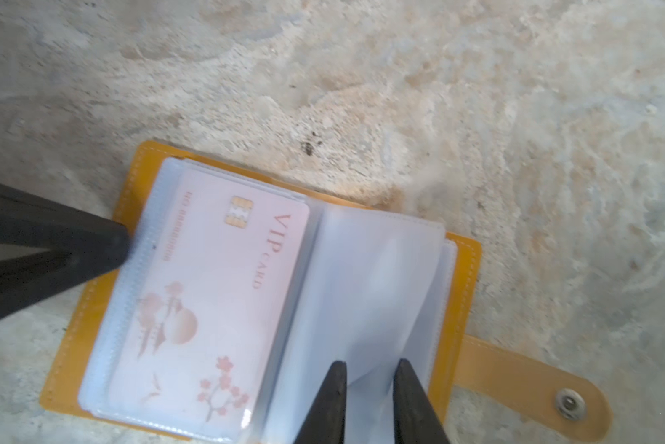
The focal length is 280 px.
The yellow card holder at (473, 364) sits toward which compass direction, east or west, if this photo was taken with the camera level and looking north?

east

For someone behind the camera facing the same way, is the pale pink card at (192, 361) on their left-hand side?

yes

